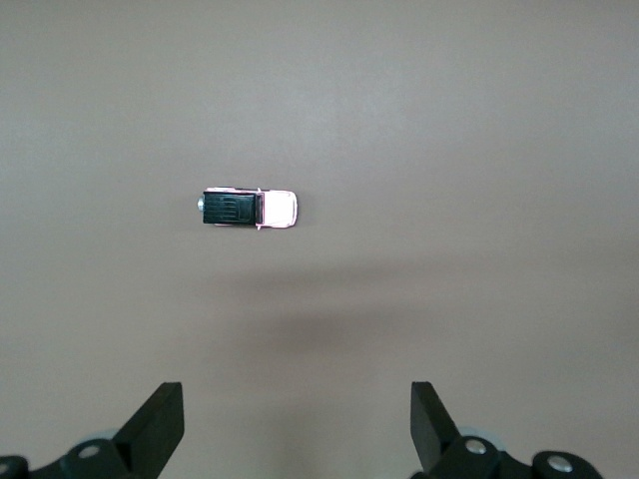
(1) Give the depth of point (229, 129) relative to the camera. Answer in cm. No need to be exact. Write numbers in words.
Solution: fifty-four centimetres
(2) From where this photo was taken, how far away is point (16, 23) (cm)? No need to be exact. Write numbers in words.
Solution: fifty-two centimetres
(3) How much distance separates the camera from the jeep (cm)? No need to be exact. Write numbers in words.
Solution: fifty-one centimetres
